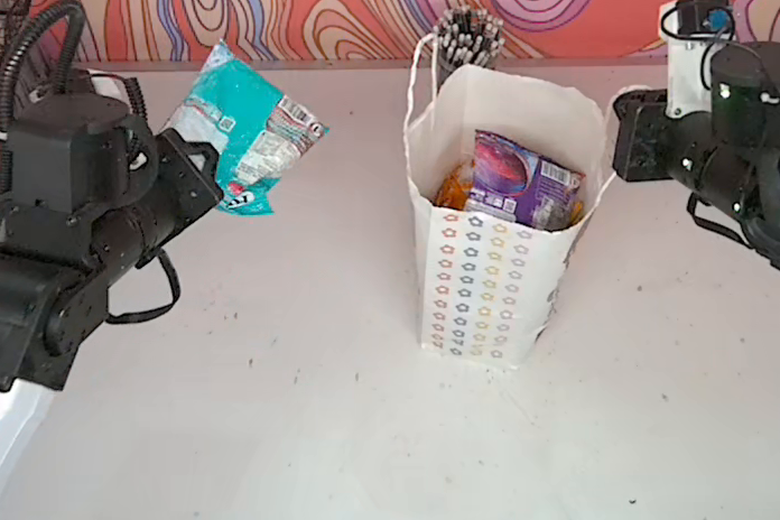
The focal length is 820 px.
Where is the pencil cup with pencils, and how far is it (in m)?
(467, 36), 1.012 m
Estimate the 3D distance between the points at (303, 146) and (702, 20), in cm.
35.0
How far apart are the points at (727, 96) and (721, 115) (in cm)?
1.7
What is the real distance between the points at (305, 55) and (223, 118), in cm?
56.5
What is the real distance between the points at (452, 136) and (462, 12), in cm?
20.9
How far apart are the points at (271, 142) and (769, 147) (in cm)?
40.2
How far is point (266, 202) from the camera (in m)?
0.708
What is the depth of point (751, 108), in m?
0.520
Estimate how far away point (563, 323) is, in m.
0.968
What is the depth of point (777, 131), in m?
0.514
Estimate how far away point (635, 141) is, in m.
0.633
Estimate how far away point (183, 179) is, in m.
0.597
